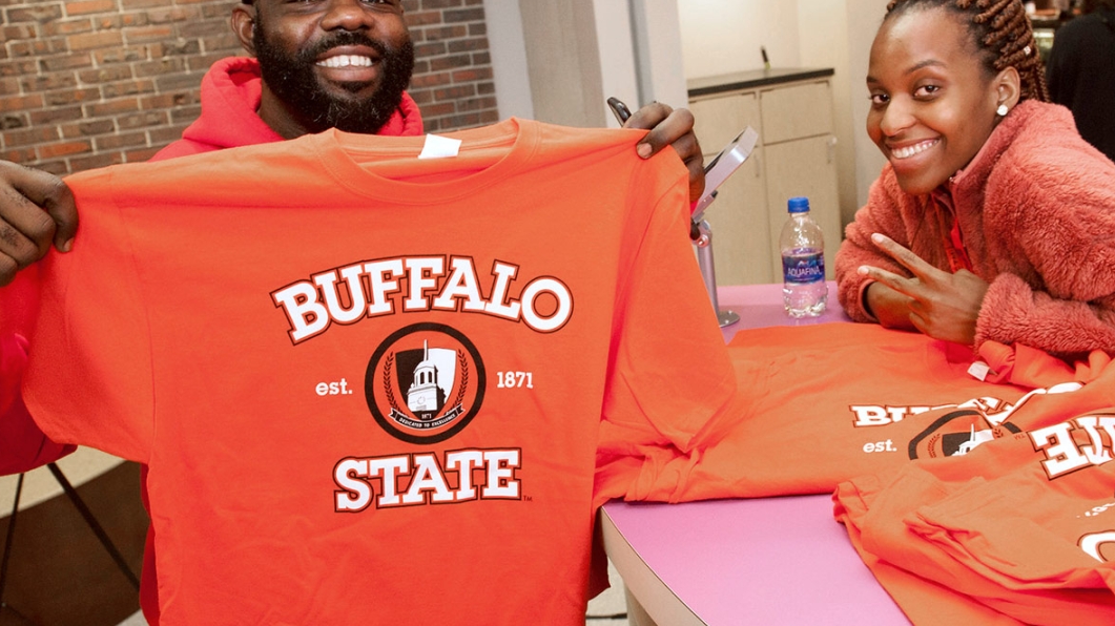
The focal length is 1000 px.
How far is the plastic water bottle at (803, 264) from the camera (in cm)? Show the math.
Edges: (797, 196), (807, 317)
Physical size ≈ 25.5 cm
Apparent size = √((807 − 797)² + (317 − 196)²) = 121 px
Depth = focal length × physical size / apparent size = 1000 × 25.5 / 121 = 210.7 cm
